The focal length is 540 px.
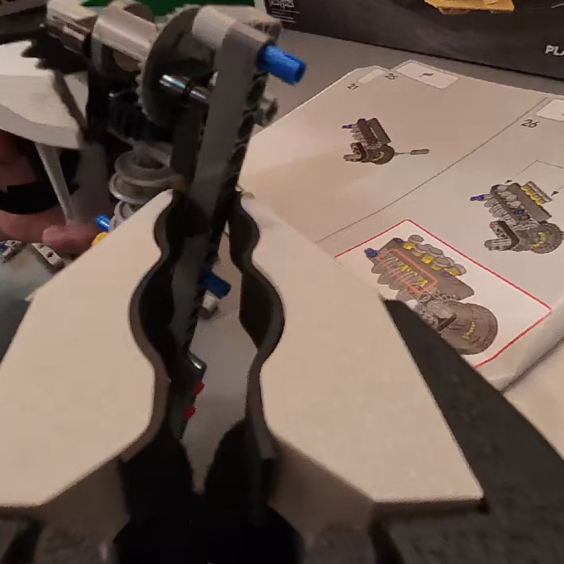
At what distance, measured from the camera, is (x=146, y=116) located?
122 millimetres

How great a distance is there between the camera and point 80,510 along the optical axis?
0.064 metres

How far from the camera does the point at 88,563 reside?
0.186ft

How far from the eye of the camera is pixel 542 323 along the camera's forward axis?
254 mm

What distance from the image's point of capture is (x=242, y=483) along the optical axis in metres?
0.246

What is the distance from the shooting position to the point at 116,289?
9.4cm

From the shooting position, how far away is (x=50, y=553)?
57 mm
